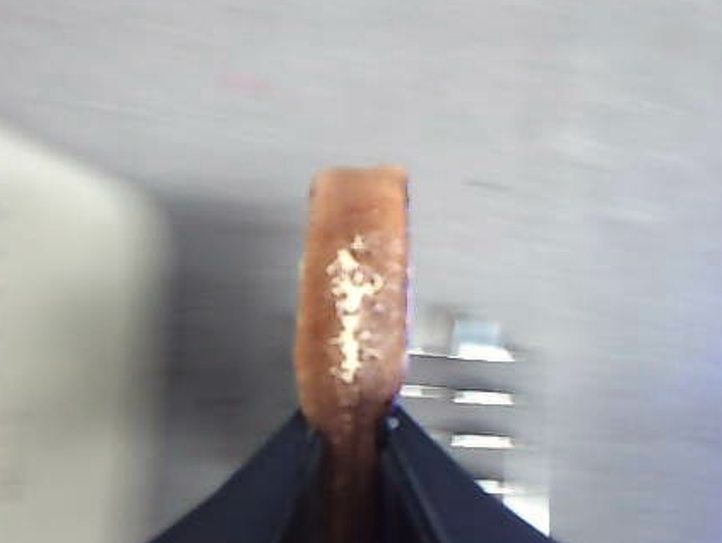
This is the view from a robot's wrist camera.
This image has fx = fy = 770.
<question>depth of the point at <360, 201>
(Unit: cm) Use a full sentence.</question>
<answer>The point at <360, 201> has a depth from the camera of 12.1 cm.</answer>
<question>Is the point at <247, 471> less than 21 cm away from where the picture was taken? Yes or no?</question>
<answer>yes</answer>
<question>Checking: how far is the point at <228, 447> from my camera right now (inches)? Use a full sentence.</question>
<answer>From where the picture was taken, the point at <228, 447> is about 14.9 in away.</answer>
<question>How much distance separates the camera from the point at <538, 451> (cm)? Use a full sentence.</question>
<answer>Measured from the camera, the point at <538, 451> is 33.9 cm away.</answer>
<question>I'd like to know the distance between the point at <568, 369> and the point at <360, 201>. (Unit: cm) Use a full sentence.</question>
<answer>In the real scene, the point at <568, 369> and the point at <360, 201> are separated by 24.4 cm, point to point.</answer>
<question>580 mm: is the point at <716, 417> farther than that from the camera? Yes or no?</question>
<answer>no</answer>
